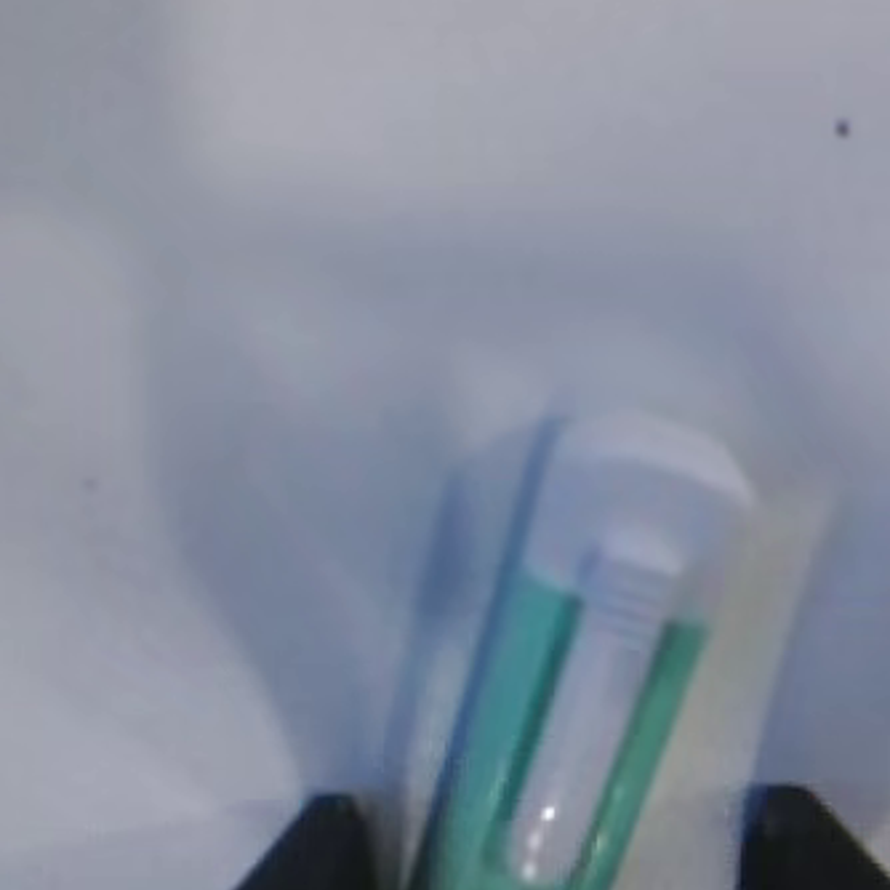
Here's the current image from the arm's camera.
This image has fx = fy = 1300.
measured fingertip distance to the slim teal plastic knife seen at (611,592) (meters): 0.04
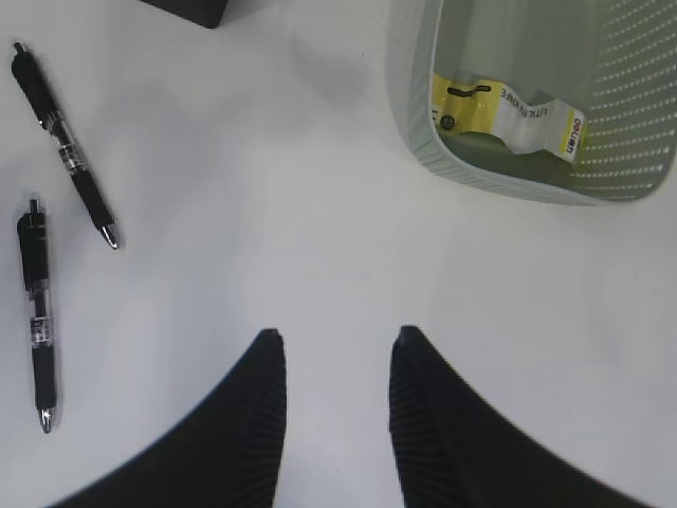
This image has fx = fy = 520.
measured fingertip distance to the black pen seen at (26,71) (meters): 0.32
